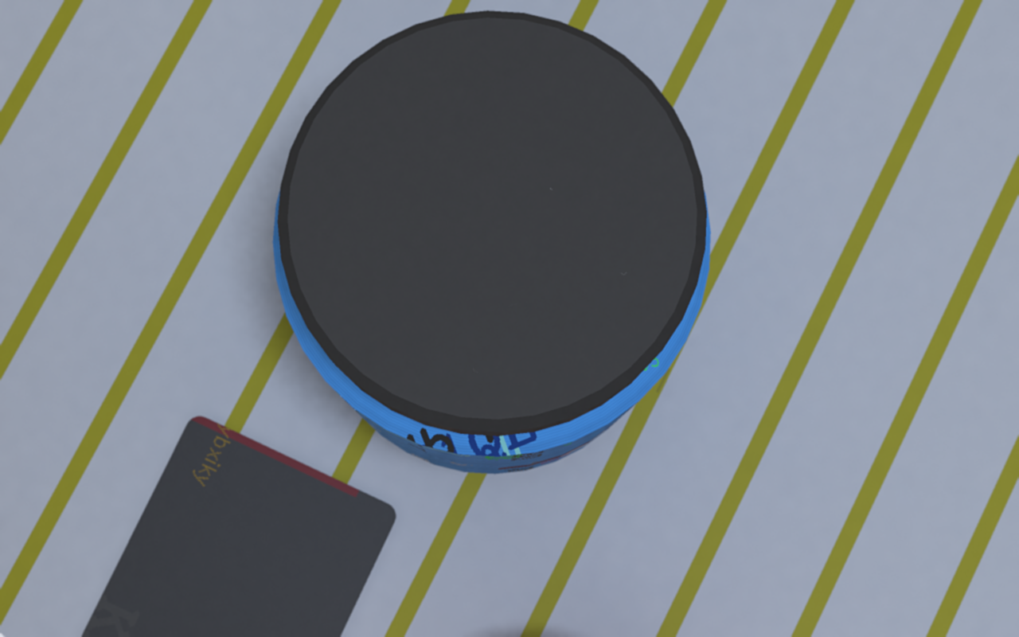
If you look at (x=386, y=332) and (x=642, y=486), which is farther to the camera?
(x=642, y=486)

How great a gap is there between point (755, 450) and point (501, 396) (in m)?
0.120

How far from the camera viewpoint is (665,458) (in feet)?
1.201

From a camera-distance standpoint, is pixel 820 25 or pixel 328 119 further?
pixel 820 25

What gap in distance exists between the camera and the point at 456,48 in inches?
10.75

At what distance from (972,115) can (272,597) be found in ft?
0.669

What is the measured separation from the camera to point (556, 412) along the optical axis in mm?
265

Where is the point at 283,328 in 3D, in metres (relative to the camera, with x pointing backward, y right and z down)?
(-0.369, -0.054, 0.002)

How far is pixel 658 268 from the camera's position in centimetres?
26.8

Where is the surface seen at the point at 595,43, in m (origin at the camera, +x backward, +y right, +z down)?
(-0.274, 0.015, -0.049)

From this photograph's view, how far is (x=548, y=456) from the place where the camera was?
1.048 ft

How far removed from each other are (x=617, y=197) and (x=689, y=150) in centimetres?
1.5

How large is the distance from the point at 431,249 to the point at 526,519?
0.373 ft

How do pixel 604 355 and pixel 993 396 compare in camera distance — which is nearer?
pixel 604 355

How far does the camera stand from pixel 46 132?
1.230ft

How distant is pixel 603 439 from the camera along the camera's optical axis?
367 mm

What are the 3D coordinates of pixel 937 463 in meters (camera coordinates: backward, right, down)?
(-0.367, 0.101, 0.034)

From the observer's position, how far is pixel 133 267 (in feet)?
1.216

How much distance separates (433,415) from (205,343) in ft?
0.393

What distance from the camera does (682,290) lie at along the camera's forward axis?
268 mm

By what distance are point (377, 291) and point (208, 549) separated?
0.120m
